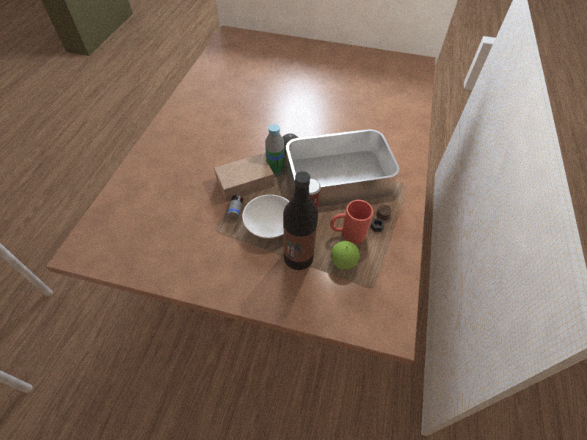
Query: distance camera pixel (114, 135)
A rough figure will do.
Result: 2.19m
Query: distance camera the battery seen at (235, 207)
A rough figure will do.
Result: 1.04m
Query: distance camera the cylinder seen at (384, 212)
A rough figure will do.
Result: 1.05m
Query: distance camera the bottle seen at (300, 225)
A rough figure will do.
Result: 0.82m
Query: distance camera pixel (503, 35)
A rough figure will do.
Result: 1.37m
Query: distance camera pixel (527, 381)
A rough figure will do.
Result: 0.75m
